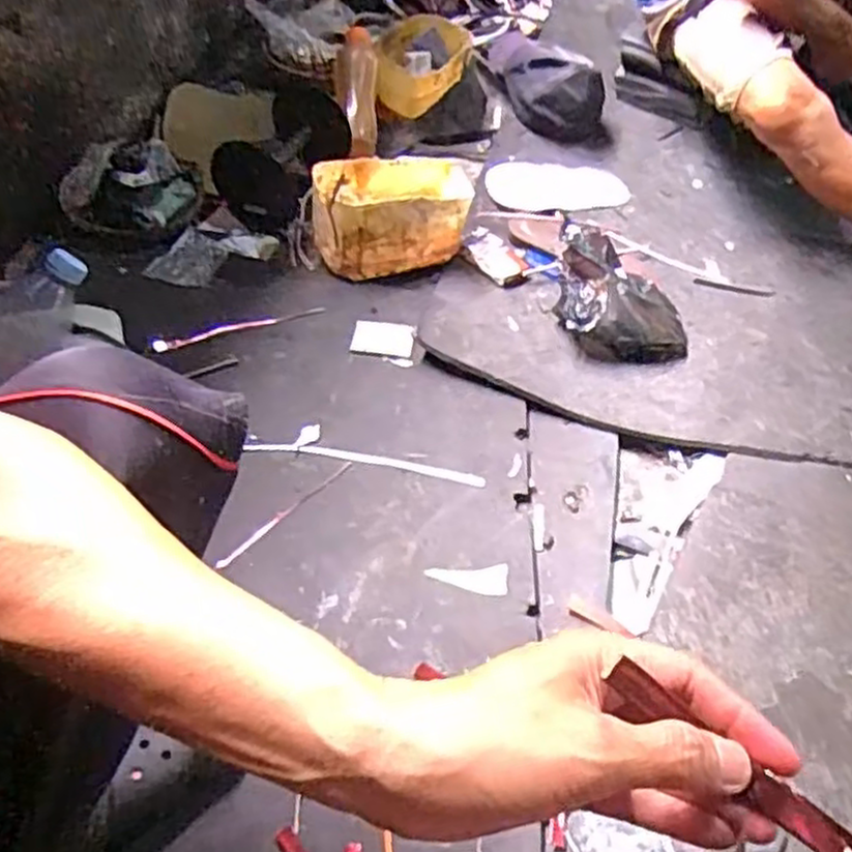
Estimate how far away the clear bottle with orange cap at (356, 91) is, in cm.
121.4
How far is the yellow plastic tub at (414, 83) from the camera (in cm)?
130.3
